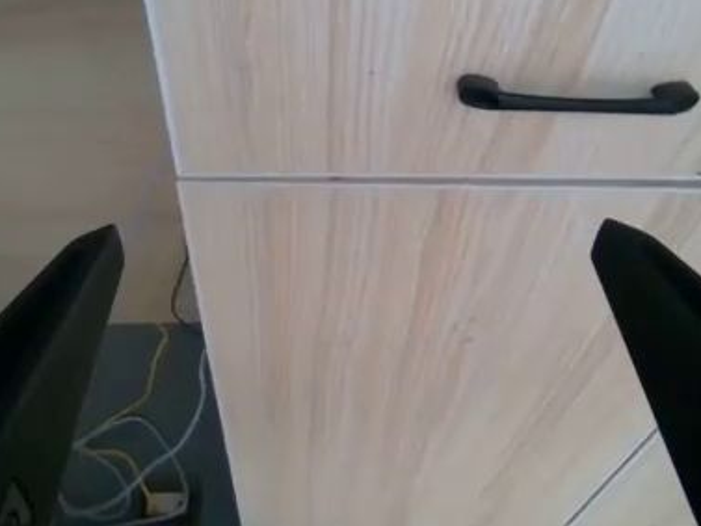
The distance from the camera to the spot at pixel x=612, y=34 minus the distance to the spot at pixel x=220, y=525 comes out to -68.3 centimeters.
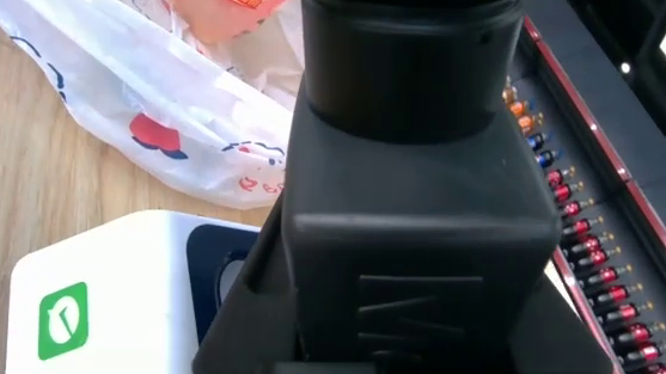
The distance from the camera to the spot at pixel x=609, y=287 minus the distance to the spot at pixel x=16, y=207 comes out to 208.9 centimeters.
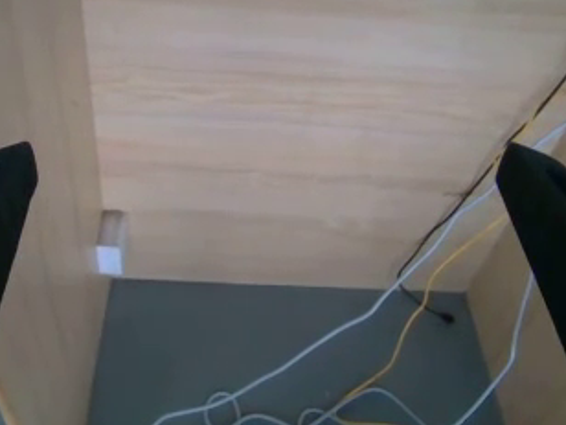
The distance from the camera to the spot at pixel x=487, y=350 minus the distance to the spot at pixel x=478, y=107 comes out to 25.5 centimeters.
